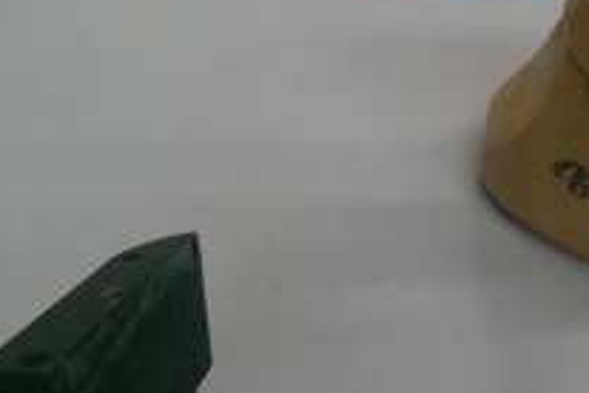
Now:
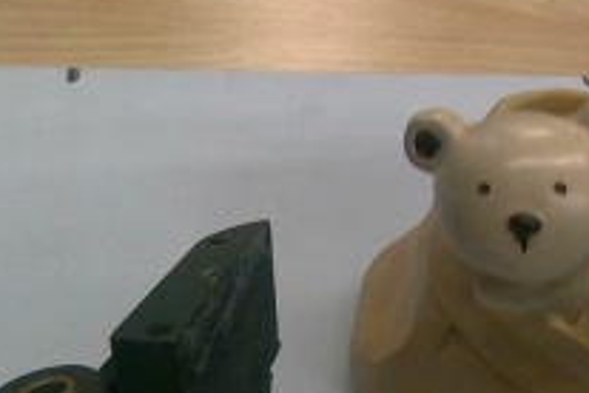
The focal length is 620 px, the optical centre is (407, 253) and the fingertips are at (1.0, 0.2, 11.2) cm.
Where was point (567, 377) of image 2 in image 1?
out of view
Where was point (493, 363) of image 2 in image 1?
out of view
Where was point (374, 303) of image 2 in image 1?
[504, 110]
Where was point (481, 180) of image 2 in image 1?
out of view
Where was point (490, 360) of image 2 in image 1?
out of view
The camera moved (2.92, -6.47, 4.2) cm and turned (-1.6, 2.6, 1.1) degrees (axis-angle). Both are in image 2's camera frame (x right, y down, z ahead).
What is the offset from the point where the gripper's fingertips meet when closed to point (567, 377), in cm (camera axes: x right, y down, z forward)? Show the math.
Match in image 1: out of view, so can't triangulate
Estimated depth ≈ 10.9 cm
Right of the camera = (x − centre x) × depth ÷ focal length = (567 − 407) × 10.9 ÷ 620 = 2.8 cm
Down from the camera = (y − centre y) × depth ÷ focal length = (377 − 253) × 10.9 ÷ 620 = 2.2 cm
Offset = (right, down, depth) − fingertips = (2.8, 2.2, 10.9) − (1.0, 0.2, 11.2) = (1.8, 2.0, -0.3) cm
Would closing now pinch that exact spot? no
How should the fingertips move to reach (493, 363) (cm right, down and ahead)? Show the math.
Match in image 1: out of view, so can't triangulate
Estimated depth ≈ 12.3 cm
Right of the camera = (x − centre x) × depth ÷ focal length = (493 − 407) × 12.3 ÷ 620 = 1.7 cm
Down from the camera = (y − centre y) × depth ÷ focal length = (363 − 253) × 12.3 ÷ 620 = 2.2 cm
Offset = (right, down, depth) − fingertips = (1.7, 2.2, 12.3) − (1.0, 0.2, 11.2) = (0.7, 2.0, 1.1) cm
Would closing now pinch that exact spot? no
